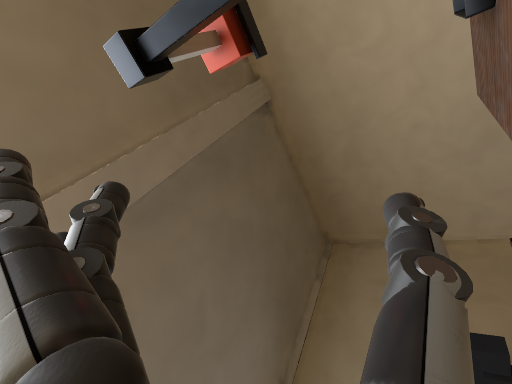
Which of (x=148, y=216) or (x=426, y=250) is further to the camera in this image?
(x=148, y=216)

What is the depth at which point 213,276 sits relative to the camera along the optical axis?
2437 millimetres

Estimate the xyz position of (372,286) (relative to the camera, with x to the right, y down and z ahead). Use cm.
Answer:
(165.3, 134.1, 365.1)

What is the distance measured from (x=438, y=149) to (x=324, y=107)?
148.2 cm

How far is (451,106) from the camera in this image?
286.0cm

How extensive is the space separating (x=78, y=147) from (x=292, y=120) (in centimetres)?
277.2

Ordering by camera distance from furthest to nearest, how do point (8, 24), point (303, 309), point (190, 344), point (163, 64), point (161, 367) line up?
point (303, 309), point (190, 344), point (161, 367), point (8, 24), point (163, 64)

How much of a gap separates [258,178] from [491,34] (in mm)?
2893

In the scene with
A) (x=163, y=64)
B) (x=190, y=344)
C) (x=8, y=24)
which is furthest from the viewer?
(x=190, y=344)

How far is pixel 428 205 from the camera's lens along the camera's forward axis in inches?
141.26

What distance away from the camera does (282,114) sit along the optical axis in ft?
12.317

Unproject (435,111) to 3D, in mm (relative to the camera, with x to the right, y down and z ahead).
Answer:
(2057, -922, 2948)

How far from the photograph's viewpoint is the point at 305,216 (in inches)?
166.99

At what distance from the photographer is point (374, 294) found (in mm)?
3534

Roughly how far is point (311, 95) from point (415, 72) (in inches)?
46.44

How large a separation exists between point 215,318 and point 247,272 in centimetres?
61.1

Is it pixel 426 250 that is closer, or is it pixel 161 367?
pixel 426 250

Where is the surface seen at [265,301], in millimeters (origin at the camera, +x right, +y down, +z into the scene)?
(112, 1290, 3031)

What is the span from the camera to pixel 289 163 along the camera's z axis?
405.7 centimetres

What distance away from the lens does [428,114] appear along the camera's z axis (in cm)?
299.3

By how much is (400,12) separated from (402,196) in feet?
11.083

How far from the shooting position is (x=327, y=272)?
4224 millimetres

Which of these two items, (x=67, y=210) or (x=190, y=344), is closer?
(x=67, y=210)
